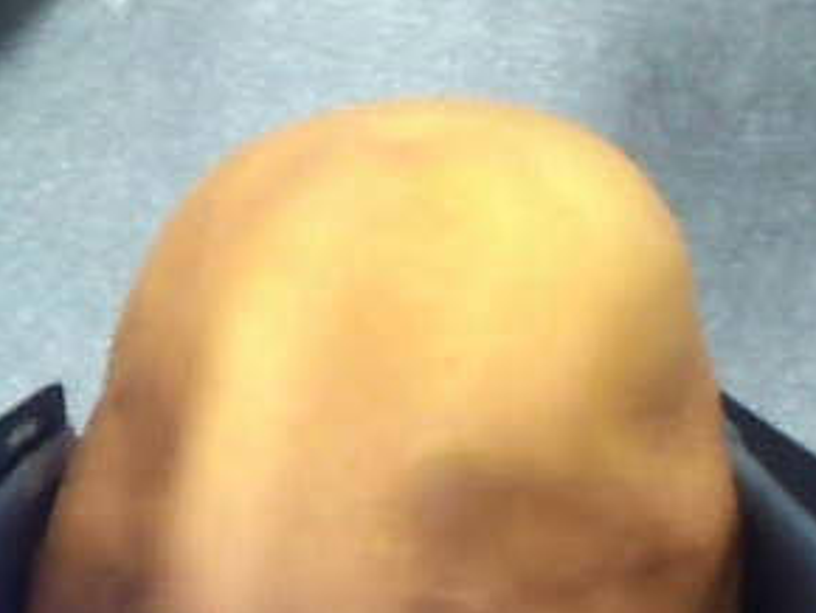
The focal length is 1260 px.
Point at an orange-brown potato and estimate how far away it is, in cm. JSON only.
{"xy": [400, 485], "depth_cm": 9.1}
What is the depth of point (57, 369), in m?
0.29
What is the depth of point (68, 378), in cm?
28.6
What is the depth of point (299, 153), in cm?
10.9
